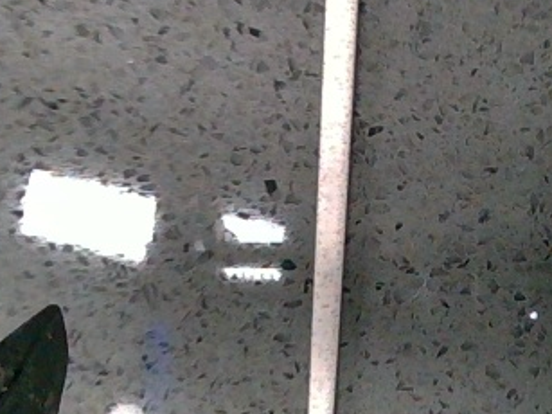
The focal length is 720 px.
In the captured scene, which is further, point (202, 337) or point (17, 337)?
point (202, 337)

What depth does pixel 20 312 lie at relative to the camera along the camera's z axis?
0.17 meters

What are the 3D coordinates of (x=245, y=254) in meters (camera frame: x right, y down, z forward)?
(-0.007, 0.010, 0.159)

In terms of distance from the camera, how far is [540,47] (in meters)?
0.15

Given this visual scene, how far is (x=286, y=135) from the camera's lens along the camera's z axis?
15.4cm

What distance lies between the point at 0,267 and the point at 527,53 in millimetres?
125

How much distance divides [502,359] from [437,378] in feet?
0.05

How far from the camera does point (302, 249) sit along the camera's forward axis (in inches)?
6.22

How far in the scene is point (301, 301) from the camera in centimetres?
16.0

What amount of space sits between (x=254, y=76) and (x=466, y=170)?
0.05 meters

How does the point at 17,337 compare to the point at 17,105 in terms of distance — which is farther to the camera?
the point at 17,105

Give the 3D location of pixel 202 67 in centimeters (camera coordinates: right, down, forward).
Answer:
(-1.6, -3.0, 15.3)

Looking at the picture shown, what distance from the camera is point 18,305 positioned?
16.5 cm

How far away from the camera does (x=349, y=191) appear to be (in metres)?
0.15

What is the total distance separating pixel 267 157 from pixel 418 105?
0.03 meters

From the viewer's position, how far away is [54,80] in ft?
0.51

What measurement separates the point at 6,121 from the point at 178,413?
2.99 inches

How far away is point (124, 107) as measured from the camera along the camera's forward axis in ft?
0.51

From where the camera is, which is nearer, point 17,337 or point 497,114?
point 17,337

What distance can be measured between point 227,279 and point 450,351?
0.170 ft

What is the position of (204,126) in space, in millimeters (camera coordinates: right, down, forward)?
(-16, -17, 155)
